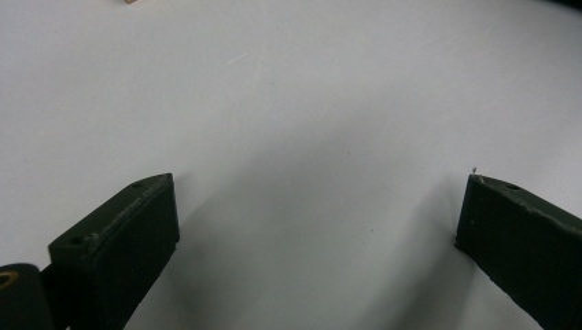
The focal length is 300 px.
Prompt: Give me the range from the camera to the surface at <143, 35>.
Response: 14 cm.

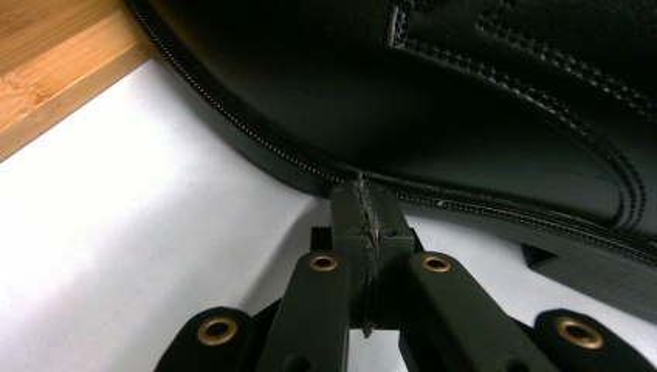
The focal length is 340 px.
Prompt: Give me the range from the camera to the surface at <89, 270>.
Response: 10 cm.

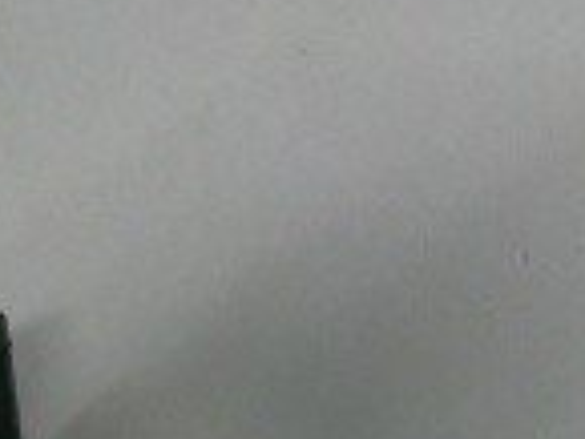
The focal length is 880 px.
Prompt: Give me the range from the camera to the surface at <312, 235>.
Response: 12 cm.

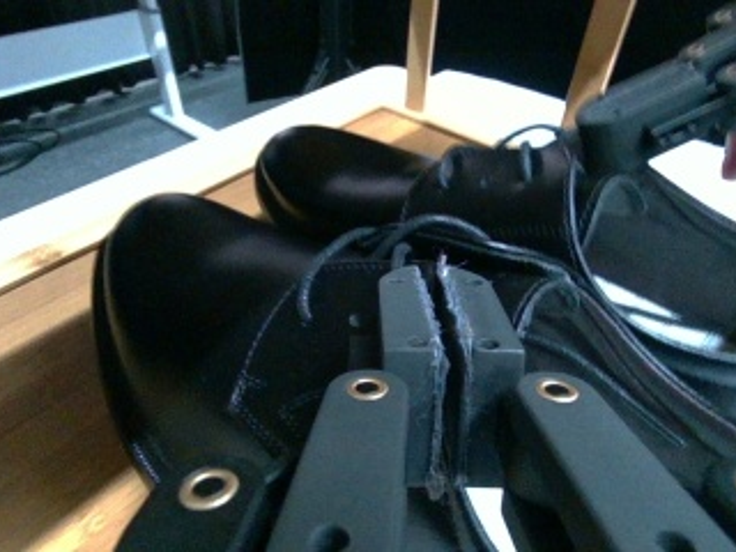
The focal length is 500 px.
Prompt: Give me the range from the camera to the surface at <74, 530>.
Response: 18 cm.

